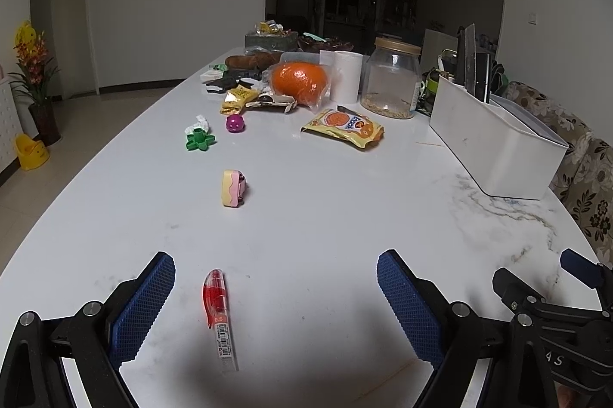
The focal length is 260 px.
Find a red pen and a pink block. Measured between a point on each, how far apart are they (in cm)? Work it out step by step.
Red pen: pixel (218, 315), depth ≈ 15.5 cm
Pink block: pixel (233, 188), depth ≈ 24.1 cm
Offset across the image ≈ 8.2 cm
Depth offset = 24.1 - 15.5 = 8.6 cm
Distance = √(offset across the image² + depth offset²) = √(8.2² + 8.6²) = 11.9 cm
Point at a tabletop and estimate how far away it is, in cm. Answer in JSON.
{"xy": [319, 214], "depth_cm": 24.6}
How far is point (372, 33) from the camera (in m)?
4.582
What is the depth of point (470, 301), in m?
0.160
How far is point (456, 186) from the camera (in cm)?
28.9
